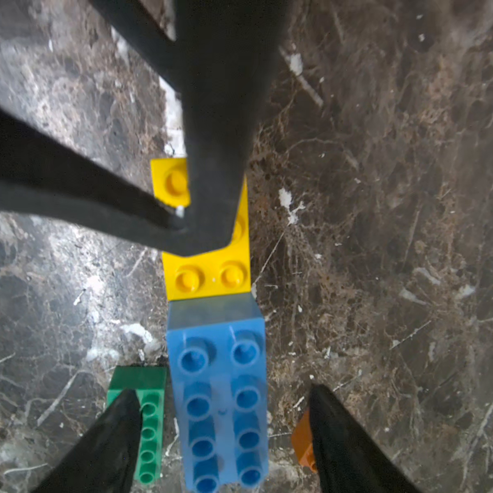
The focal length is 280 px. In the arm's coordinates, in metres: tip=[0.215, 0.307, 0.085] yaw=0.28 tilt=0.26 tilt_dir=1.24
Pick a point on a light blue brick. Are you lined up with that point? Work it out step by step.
Light blue brick: at (215, 327)
Spot straight below the gripper: (225, 404)
Offset right in the image ≈ -0.003 m
Offset up in the image ≈ 0.028 m
Image right, in the arm's axes = (cos(yaw), sin(yaw)) = (cos(0.28), sin(0.28)) = (0.961, 0.276)
Image up, in the arm's axes = (-sin(yaw), cos(yaw)) = (-0.276, 0.961)
Move = offset right · image right + offset up · image up = -0.003 · (0.961, 0.276) + 0.028 · (-0.276, 0.961) = (-0.011, 0.026) m
New position = tip + move = (0.215, 0.307) + (-0.011, 0.026) = (0.204, 0.333) m
Length of the move = √((-0.011)² + 0.026²) = 0.028 m
Lined up (within 0.02 m)? 0.028 ≥ 0.02, so no
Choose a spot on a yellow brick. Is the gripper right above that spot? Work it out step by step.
Yellow brick: at (215, 272)
Spot straight below the gripper: (225, 404)
Offset right in the image ≈ -0.001 m
Offset up in the image ≈ 0.039 m
Image right, in the arm's axes = (cos(yaw), sin(yaw)) = (cos(0.28), sin(0.28)) = (0.961, 0.276)
Image up, in the arm's axes = (-sin(yaw), cos(yaw)) = (-0.276, 0.961)
Move = offset right · image right + offset up · image up = -0.001 · (0.961, 0.276) + 0.039 · (-0.276, 0.961) = (-0.012, 0.037) m
New position = tip + move = (0.215, 0.307) + (-0.012, 0.037) = (0.203, 0.344) m
Length of the move = √((-0.012)² + 0.037²) = 0.039 m
Lined up (within 0.02 m)? 0.039 ≥ 0.02, so no
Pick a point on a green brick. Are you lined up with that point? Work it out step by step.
Green brick: at (144, 378)
Spot straight below the gripper: (225, 404)
Offset right in the image ≈ -0.037 m
Offset up in the image ≈ -0.039 m (measured parallel to the ground, though from here the point appears above the landing spot)
Image right, in the arm's axes = (cos(yaw), sin(yaw)) = (cos(0.28), sin(0.28)) = (0.961, 0.276)
Image up, in the arm's axes = (-sin(yaw), cos(yaw)) = (-0.276, 0.961)
Move = offset right · image right + offset up · image up = -0.037 · (0.961, 0.276) + (-0.039) · (-0.276, 0.961) = (-0.025, -0.048) m
New position = tip + move = (0.215, 0.307) + (-0.025, -0.048) = (0.190, 0.259) m
Length of the move = √((-0.025)² + (-0.048)²) = 0.054 m
Lined up (within 0.02 m)? 0.054 ≥ 0.02, so no
